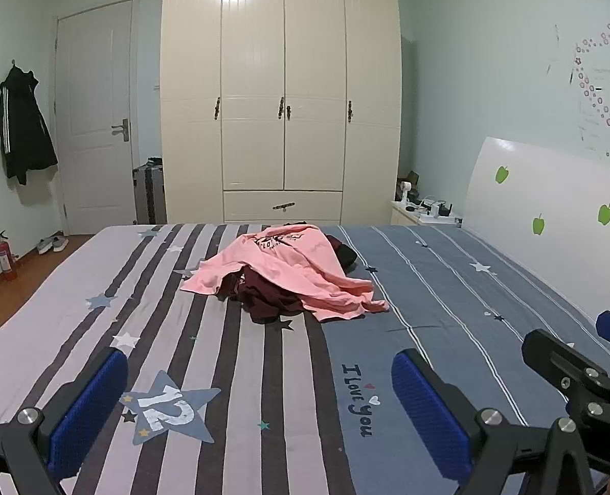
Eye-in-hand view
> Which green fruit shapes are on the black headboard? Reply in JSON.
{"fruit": "apples", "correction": "the headboard is white, not black"}
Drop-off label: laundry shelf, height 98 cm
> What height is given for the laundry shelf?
The laundry shelf height is given as 98 cm.
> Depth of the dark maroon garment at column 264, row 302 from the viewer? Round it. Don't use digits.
eighty-two centimetres
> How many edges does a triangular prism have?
Nine edges
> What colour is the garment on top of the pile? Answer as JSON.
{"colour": "pink"}
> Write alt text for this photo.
A pile of clothes lies on a striped bed in front of a tall cream wardrobe, with gripper fingers in the foreground.
